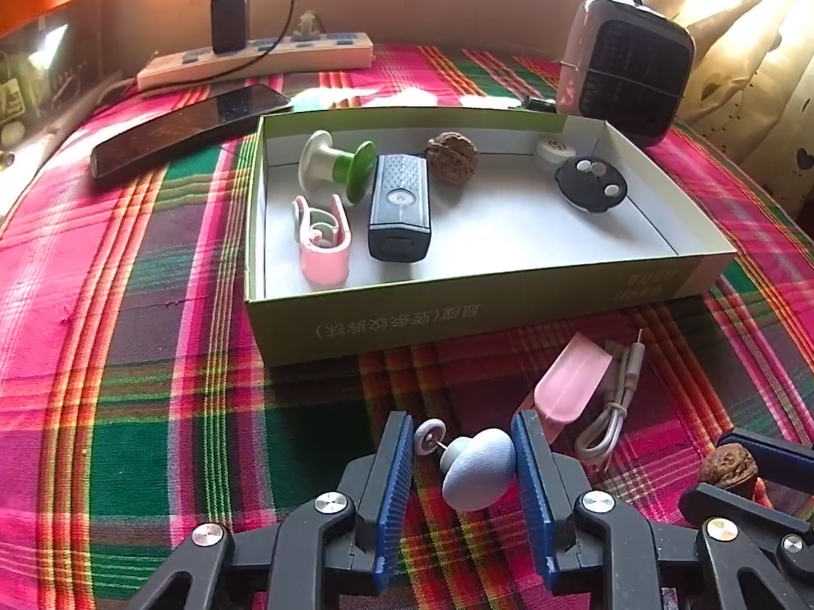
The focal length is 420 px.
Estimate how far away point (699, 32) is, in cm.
42.7
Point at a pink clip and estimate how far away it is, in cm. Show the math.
Location: (568, 387)
Edge pixels: (545, 373), (586, 404)
Span in pixels = √((586 - 545)² + (404 - 373)²) = 51 px
True span ≈ 1.8 cm
Distance = focal length · true span / span in pixels = 420 · 1.8 / 51 = 14.8 cm
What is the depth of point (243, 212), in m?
0.197
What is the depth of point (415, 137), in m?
0.243
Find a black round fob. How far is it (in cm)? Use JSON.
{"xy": [590, 183], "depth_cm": 24.3}
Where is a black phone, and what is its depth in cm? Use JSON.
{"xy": [234, 112], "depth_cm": 24.6}
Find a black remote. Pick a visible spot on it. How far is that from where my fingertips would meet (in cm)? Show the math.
Where the fingertips would meet: at (460, 425), depth ≈ 13.1 cm
Black remote: at (399, 228), depth ≈ 17.0 cm
Ahead = object depth - fingertip depth = 17.0 - 13.1 = 3.9 cm
Right of the fingertips ≈ -2.6 cm
Down from the fingertips ≈ -7.2 cm
Straight-line distance = √(ahead² + right² + down²) = √(3.9² + (-2.6)² + (-7.2)²) = 8.6 cm
